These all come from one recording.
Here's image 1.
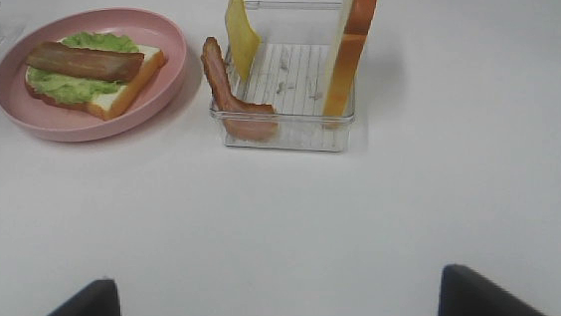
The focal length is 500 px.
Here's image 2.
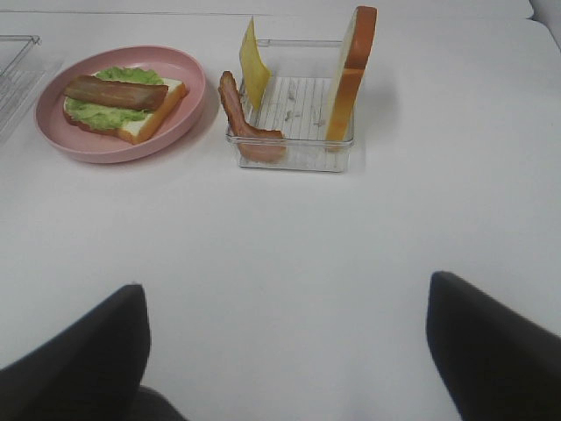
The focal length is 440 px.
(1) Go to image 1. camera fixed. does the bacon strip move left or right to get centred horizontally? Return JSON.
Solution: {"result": "right"}
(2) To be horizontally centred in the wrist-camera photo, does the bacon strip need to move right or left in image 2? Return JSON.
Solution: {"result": "right"}
